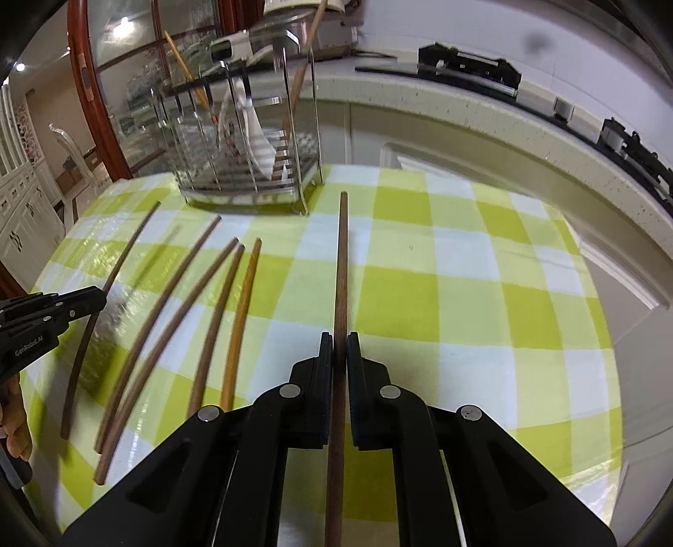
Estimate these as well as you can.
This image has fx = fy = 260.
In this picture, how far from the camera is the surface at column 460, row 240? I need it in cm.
21
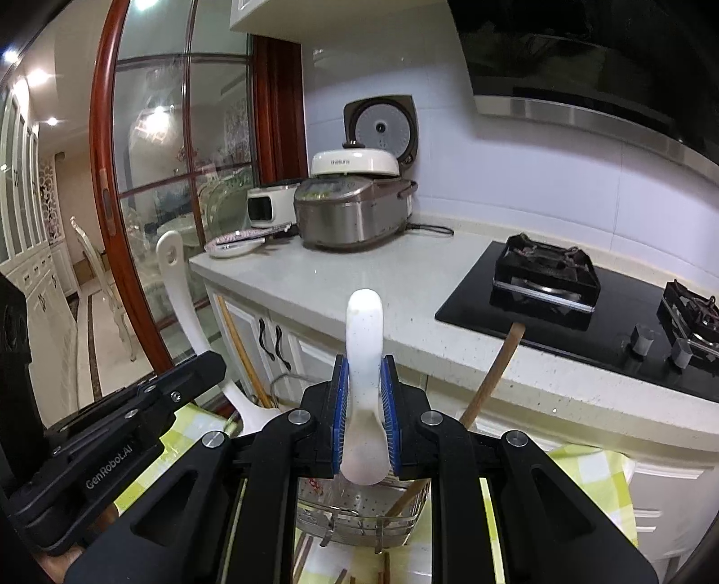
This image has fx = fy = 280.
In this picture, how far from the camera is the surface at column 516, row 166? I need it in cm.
64
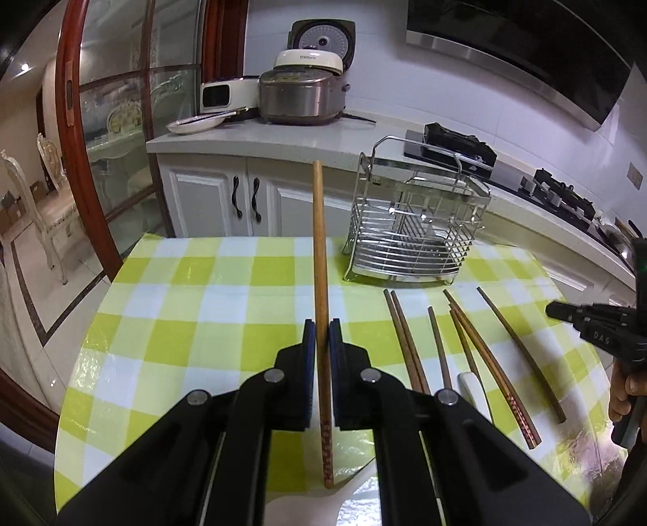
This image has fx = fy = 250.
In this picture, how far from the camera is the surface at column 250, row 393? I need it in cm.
7
